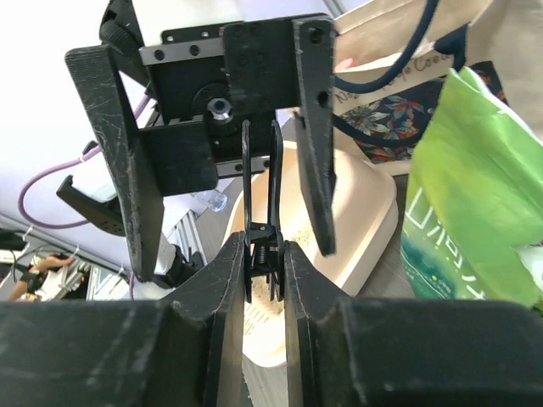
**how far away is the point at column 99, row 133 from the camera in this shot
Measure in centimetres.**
~17.4 cm

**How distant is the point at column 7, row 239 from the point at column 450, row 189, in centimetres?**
~106.6 cm

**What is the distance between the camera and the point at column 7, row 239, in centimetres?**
~88.8 cm

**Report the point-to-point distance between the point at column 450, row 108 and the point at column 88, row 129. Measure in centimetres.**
~82.9 cm

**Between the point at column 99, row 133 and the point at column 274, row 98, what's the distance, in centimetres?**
~9.9 cm

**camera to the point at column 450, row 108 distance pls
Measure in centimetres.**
~25.3 cm

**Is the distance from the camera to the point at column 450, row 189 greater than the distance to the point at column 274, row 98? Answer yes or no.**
yes

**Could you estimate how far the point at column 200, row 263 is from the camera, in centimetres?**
~84.6 cm

